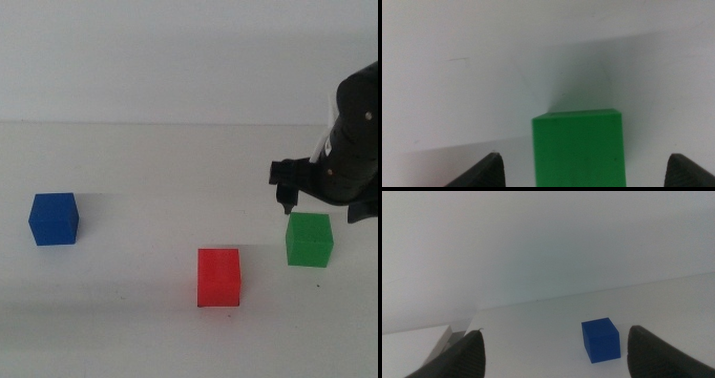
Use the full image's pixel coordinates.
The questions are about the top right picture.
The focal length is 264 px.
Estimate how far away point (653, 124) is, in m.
0.189
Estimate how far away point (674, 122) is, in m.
0.188
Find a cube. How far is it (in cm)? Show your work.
Location: (578, 157)
Endpoints: (534, 161), (624, 156)
Size in the image = sqrt((624 - 534)**2 + (161 - 156)**2) = 90 px
Actual size ~ 4.9 cm
Depth = focal length * actual size / size in the image = 264 * 4.9 / 90 = 14.4 cm
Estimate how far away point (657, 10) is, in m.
0.185
